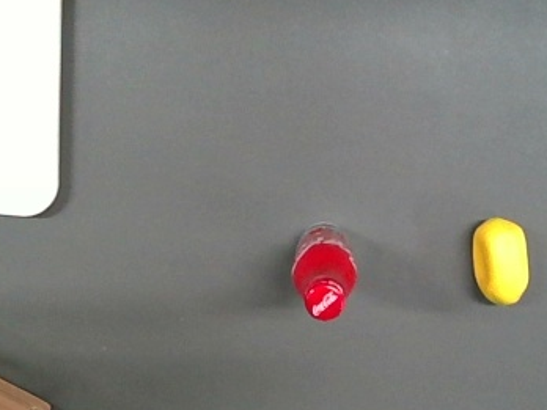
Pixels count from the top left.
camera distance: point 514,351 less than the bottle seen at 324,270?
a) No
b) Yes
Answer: a) No
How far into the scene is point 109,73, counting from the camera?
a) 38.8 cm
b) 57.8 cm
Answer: b) 57.8 cm
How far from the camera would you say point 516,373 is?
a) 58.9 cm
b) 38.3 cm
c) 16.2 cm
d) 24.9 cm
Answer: a) 58.9 cm
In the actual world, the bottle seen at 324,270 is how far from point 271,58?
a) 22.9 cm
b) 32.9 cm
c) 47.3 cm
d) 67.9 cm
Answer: a) 22.9 cm
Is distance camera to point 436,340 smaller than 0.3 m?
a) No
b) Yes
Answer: a) No
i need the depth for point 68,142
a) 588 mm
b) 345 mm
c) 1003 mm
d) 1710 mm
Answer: a) 588 mm
